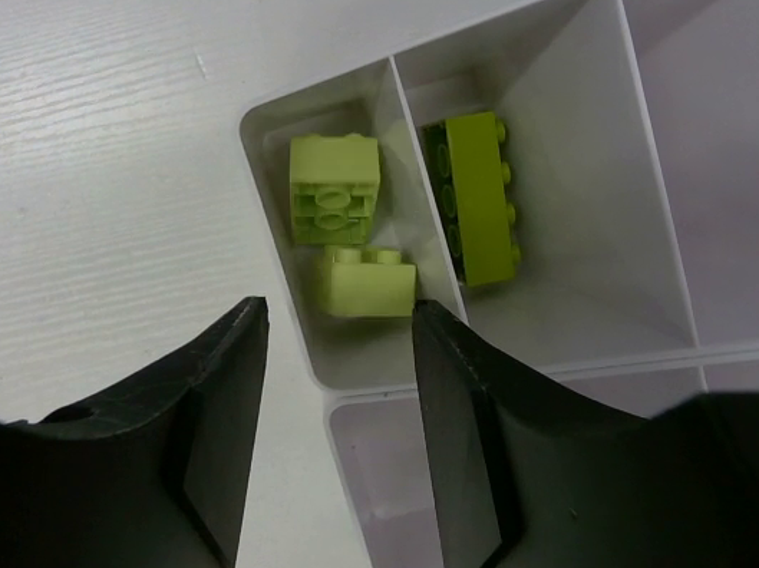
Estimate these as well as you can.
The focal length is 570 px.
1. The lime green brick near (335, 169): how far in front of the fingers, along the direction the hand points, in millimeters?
Roughly 58 millimeters ahead of the tips.
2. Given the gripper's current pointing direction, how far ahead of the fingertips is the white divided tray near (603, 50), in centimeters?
Approx. 4 centimeters.
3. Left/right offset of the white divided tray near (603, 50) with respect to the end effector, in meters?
Close to 0.06 meters right.
